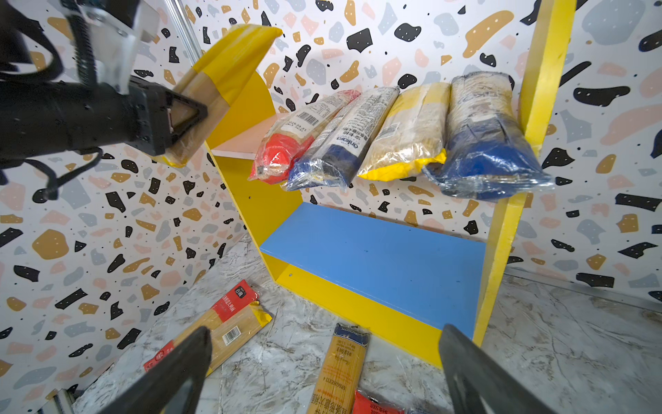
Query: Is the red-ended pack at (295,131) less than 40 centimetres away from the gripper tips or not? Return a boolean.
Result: True
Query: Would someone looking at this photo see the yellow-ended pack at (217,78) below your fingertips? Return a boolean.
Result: False.
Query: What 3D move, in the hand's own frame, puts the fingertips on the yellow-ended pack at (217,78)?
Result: Left by 15.4 centimetres, then up by 9.0 centimetres, then forward by 31.8 centimetres.
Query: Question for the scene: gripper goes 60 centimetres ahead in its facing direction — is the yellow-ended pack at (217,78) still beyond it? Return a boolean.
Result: False
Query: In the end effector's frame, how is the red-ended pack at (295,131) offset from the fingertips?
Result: Left by 3.7 centimetres, then up by 3.1 centimetres, then forward by 25.2 centimetres.
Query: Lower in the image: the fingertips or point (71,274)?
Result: The fingertips.
